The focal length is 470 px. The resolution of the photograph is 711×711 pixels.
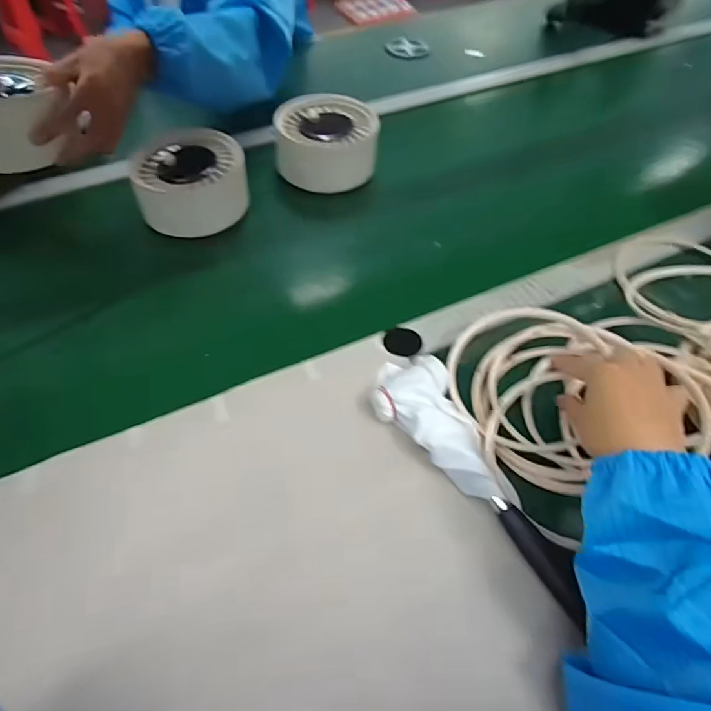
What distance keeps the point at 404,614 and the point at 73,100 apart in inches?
22.20

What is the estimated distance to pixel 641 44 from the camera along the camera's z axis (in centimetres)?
96.8

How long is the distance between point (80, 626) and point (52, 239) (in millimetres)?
597

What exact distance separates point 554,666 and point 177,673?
26.2 cm

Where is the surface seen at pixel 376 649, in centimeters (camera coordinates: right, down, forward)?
(1.3, 21.2, 35.8)

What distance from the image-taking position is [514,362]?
468mm

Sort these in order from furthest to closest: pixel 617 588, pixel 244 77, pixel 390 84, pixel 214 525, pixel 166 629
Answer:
1. pixel 390 84
2. pixel 244 77
3. pixel 214 525
4. pixel 166 629
5. pixel 617 588

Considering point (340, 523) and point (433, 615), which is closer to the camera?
point (433, 615)

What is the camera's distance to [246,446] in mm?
423

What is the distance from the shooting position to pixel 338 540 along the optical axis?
1.310 ft

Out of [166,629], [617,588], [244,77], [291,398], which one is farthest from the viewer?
[244,77]

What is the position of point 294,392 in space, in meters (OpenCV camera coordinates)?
(-0.060, 0.034, 0.447)

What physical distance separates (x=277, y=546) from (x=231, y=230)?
459 mm

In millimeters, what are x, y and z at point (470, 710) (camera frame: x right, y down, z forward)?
(74, 233, 334)

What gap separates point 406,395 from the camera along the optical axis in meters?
0.42

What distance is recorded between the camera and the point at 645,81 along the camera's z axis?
3.977 ft

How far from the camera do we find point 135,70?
49.7cm

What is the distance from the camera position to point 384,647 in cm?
35.9

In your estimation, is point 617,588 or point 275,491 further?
point 275,491

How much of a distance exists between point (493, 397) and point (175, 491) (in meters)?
0.30

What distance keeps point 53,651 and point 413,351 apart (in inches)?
15.22

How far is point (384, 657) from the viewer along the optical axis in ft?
1.17

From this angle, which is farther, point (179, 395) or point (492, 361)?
point (179, 395)
